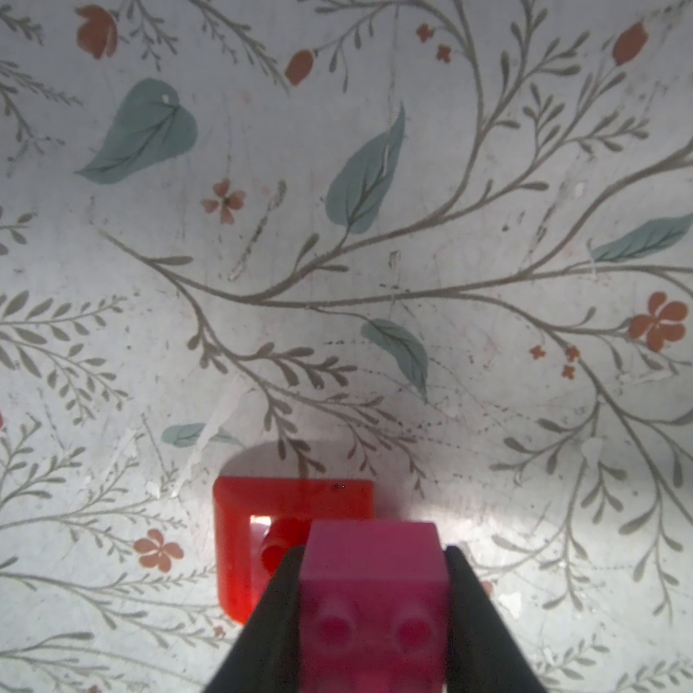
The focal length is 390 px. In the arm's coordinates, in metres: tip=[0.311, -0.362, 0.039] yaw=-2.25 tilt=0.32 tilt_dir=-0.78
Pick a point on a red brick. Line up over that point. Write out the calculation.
Red brick: at (247, 540)
Spot straight below the gripper: (369, 563)
Offset right in the picture ≈ -0.034 m
Offset up in the picture ≈ -0.003 m
Picture right, in the arm's axes = (cos(yaw), sin(yaw)) = (cos(-2.25), sin(-2.25)) = (-0.628, -0.778)
Picture up, in the arm's axes = (-sin(yaw), cos(yaw)) = (0.778, -0.628)
Move = offset right × picture right + offset up × picture up = -0.034 × (-0.628, -0.778) + (-0.003) × (0.778, -0.628) = (0.019, 0.028) m
Goal = tip + move = (0.311, -0.362) + (0.019, 0.028) = (0.330, -0.334) m
Distance to move = √(0.019² + 0.028²) = 0.034 m
Lined up already (within 0.02 m)? 0.034 ≥ 0.02, so no
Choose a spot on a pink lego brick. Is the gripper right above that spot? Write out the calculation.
Pink lego brick: at (375, 599)
Spot straight below the gripper: (369, 563)
Offset right in the picture ≈ 0.001 m
Offset up in the picture ≈ 0.006 m (measured in the arm's xy plane; from this camera angle, the point appears below the landing spot)
Picture right, in the arm's axes = (cos(yaw), sin(yaw)) = (cos(-2.25), sin(-2.25)) = (-0.628, -0.778)
Picture up, in the arm's axes = (-sin(yaw), cos(yaw)) = (0.778, -0.628)
Move = offset right × picture right + offset up × picture up = 0.001 × (-0.628, -0.778) + 0.006 × (0.778, -0.628) = (0.004, -0.005) m
Goal = tip + move = (0.311, -0.362) + (0.004, -0.005) = (0.315, -0.367) m
Distance to move = √(0.004² + (-0.005)²) = 0.006 m
Lined up (within 0.02 m)? 0.006 < 0.02, so yes
